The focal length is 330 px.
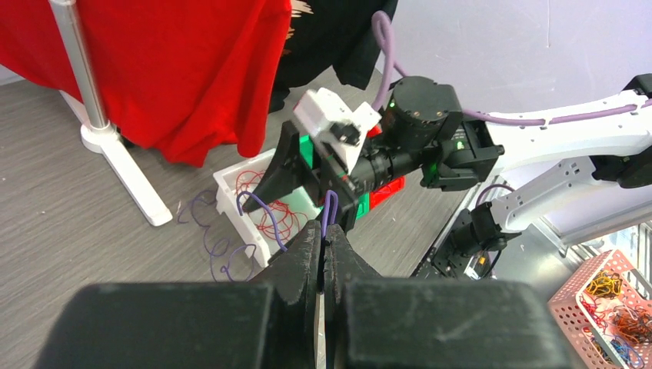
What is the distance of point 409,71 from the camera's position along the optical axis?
0.920 metres

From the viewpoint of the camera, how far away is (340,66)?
0.604 m

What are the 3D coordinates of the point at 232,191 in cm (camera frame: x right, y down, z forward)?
(-15.3, 0.7, 54.4)

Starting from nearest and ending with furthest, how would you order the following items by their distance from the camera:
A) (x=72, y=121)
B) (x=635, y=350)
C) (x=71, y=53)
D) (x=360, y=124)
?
(x=360, y=124) → (x=71, y=53) → (x=72, y=121) → (x=635, y=350)

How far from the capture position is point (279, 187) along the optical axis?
0.385 m

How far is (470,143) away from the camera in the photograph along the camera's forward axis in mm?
366

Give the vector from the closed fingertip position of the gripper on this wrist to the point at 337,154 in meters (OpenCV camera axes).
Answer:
(0.013, -0.047, 0.156)

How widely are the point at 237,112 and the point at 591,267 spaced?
90.6 centimetres

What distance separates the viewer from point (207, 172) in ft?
1.939

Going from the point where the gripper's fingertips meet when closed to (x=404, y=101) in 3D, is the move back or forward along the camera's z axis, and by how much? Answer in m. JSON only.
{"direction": "forward", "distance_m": 0.153}

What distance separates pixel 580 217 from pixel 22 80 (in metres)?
1.233

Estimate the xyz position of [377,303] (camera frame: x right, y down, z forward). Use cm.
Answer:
(0.5, 1.2, 3.3)

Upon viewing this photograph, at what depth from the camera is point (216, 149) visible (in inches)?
24.45

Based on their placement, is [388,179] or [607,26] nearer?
[388,179]

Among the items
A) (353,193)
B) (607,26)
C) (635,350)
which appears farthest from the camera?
(635,350)

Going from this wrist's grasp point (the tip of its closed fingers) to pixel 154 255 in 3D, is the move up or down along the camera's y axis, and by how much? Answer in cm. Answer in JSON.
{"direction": "down", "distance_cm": 8.5}

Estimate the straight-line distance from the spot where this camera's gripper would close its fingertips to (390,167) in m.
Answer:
0.222

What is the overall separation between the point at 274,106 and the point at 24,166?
42.3cm

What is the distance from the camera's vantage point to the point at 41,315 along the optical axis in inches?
16.20

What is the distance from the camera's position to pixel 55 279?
434 mm

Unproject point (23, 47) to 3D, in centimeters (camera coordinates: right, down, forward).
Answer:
(-39.6, -18.2, 43.1)

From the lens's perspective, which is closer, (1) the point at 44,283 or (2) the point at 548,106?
(1) the point at 44,283

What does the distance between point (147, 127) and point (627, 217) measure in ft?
3.386

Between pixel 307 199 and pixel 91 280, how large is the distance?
1.074 ft

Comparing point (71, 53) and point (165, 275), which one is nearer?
point (71, 53)

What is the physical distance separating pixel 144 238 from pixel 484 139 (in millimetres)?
488

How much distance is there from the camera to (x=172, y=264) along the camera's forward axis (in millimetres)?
498
